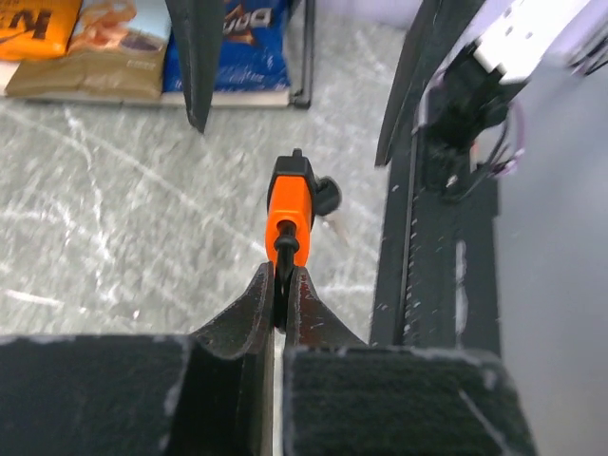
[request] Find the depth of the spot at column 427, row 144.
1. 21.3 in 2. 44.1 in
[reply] 1
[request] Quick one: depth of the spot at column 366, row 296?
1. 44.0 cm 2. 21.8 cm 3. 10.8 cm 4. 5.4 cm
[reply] 1
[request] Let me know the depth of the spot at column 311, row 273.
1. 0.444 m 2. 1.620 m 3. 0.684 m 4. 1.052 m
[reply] 1
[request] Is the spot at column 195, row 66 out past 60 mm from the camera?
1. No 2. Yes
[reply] 2
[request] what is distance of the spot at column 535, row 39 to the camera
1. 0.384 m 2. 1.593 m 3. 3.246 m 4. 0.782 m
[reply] 1
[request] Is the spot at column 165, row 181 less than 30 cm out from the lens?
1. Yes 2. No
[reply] 2
